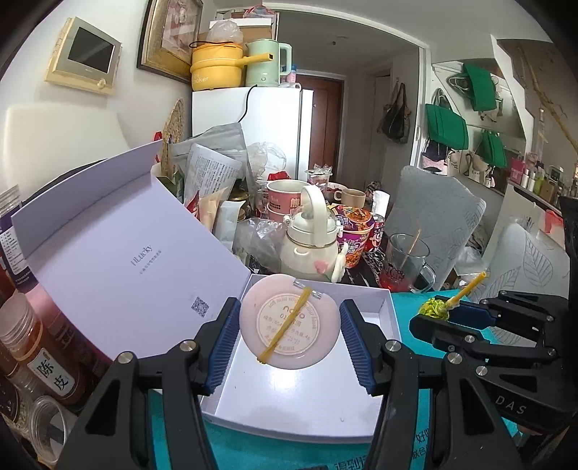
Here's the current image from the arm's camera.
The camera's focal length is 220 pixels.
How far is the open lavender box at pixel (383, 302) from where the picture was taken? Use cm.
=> roughly 33.0 centimeters
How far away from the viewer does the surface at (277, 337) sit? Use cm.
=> roughly 10.4 centimeters
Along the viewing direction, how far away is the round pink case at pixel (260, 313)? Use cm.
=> roughly 11.0 centimeters
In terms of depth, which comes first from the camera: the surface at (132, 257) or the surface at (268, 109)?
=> the surface at (132, 257)
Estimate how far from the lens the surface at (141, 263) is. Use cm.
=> roughly 20.2 centimeters
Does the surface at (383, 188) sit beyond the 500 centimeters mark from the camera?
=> no
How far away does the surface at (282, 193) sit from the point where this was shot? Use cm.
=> roughly 37.6 centimeters
